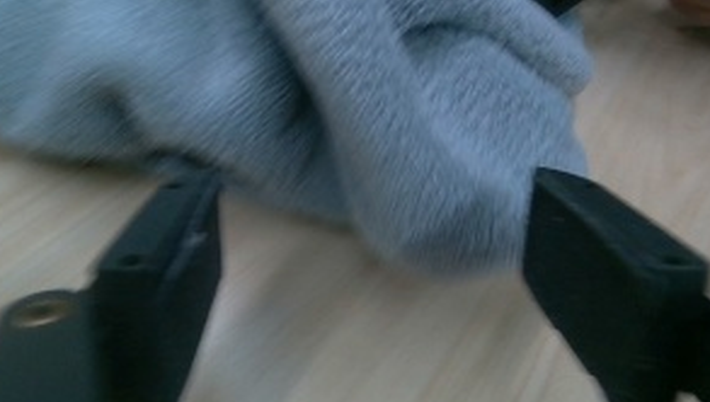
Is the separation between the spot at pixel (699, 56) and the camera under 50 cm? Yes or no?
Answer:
Yes.
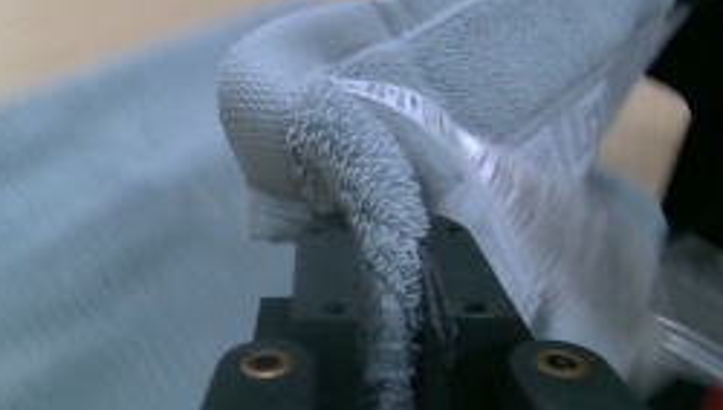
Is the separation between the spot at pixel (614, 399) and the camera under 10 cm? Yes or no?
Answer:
Yes.
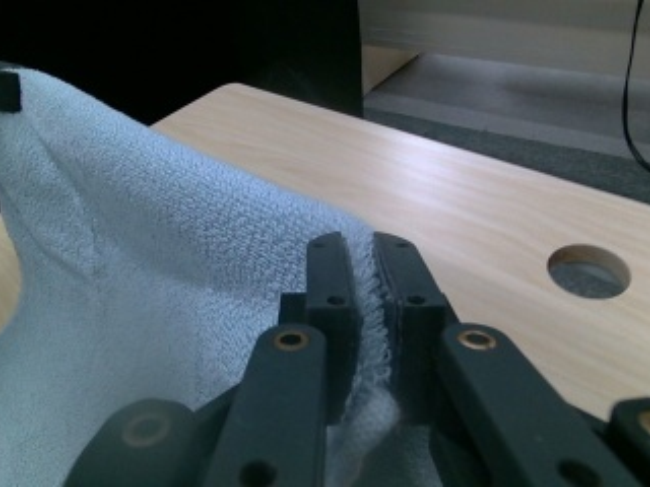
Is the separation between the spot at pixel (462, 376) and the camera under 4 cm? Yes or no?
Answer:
No.
